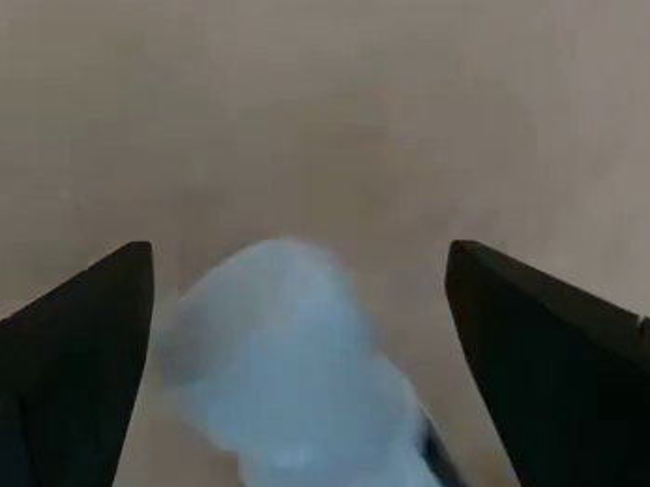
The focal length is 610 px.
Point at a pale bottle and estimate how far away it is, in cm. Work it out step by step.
Pixel: (283, 354)
Endpoints: (223, 449), (384, 354)
Apparent span = sqrt((384 - 223)**2 + (449 - 354)**2) = 187 px
True span ~ 4.1 cm
Depth = focal length * true span / apparent span = 610 * 4.1 / 187 = 13.4 cm
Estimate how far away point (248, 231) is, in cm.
12.5
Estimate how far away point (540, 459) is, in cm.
7.9
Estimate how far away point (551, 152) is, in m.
0.136
